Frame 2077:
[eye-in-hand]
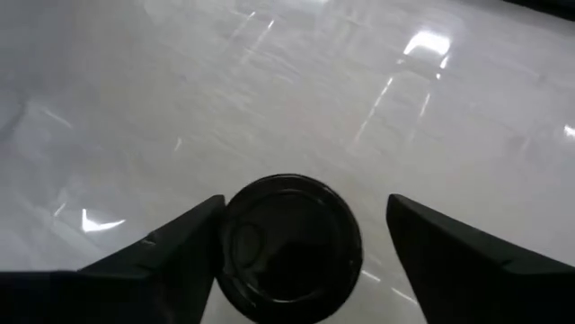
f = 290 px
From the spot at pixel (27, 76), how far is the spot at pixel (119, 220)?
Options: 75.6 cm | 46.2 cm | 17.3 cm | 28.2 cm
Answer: 17.3 cm
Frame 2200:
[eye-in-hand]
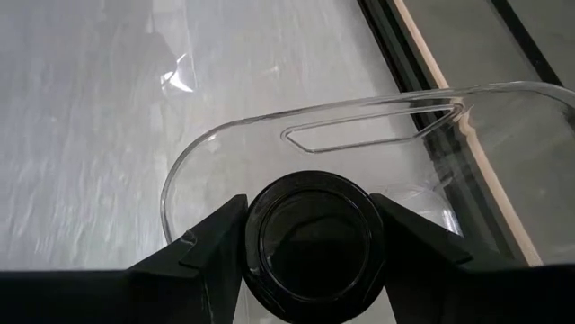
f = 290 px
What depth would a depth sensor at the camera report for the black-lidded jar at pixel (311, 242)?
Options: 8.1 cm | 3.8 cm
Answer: 8.1 cm
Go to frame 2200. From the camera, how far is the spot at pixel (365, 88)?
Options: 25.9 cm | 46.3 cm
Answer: 25.9 cm
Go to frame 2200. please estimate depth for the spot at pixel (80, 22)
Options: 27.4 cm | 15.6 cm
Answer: 27.4 cm
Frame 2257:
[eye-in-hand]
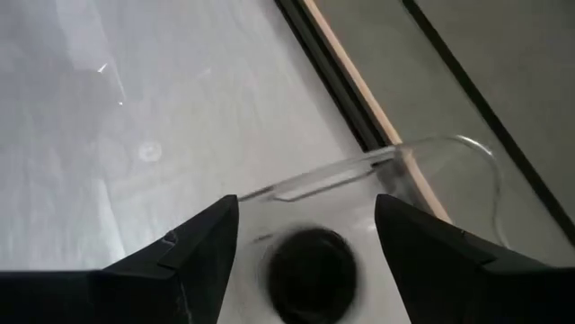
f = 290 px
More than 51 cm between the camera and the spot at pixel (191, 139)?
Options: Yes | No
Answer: No
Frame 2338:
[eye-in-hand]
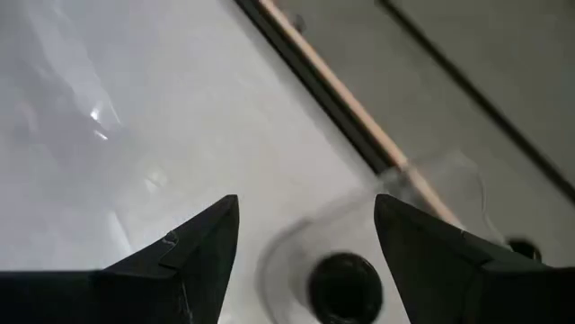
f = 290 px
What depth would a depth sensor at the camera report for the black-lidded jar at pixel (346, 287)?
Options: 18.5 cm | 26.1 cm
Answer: 18.5 cm
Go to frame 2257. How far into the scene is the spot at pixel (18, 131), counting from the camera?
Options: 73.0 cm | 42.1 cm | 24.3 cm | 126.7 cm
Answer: 24.3 cm
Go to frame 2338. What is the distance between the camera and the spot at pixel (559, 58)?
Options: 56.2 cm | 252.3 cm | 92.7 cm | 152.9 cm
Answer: 152.9 cm
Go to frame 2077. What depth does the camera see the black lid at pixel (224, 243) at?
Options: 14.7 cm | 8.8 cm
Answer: 8.8 cm
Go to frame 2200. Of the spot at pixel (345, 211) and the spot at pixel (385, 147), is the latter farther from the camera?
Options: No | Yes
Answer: Yes
